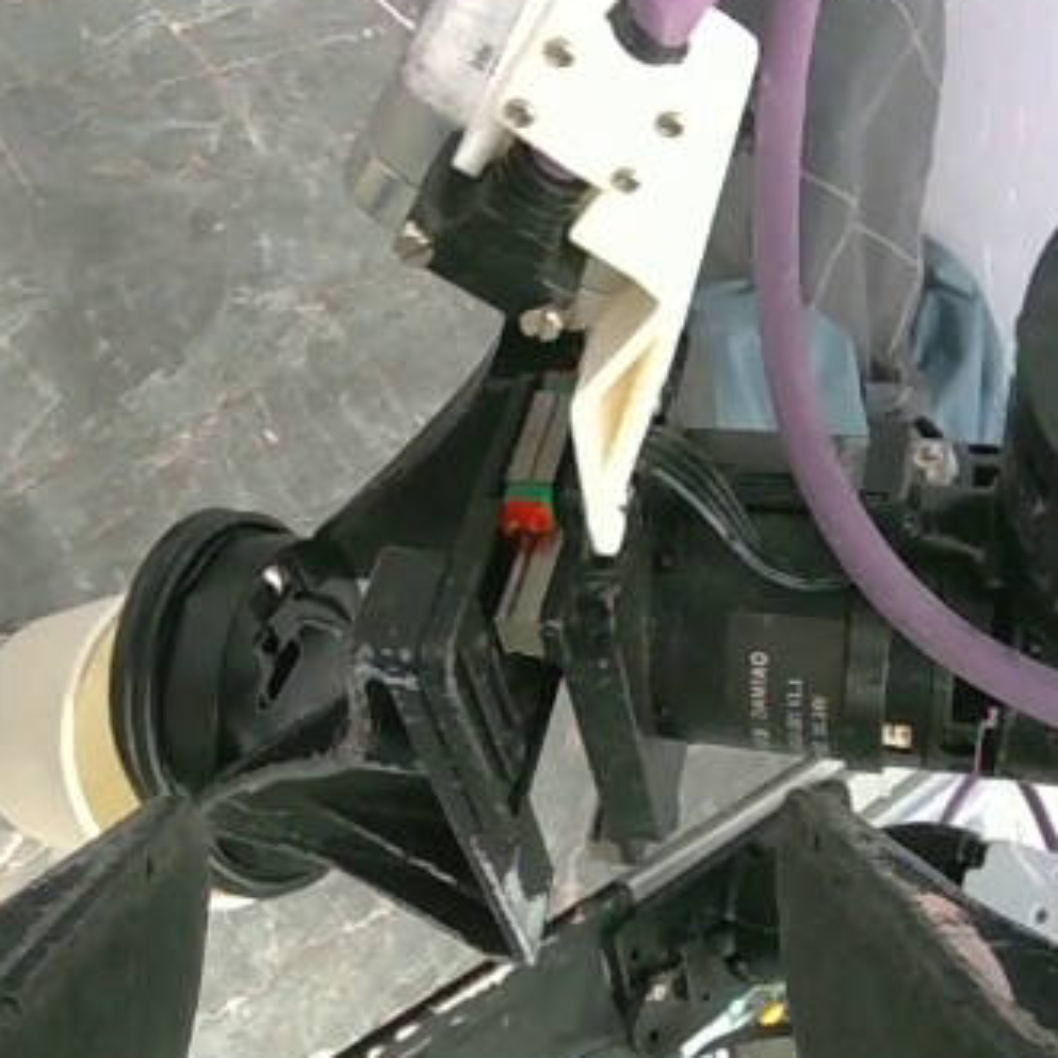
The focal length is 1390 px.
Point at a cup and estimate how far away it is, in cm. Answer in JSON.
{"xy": [52, 723], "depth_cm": 33.1}
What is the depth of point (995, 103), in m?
0.787
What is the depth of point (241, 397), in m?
0.492
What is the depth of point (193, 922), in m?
0.141
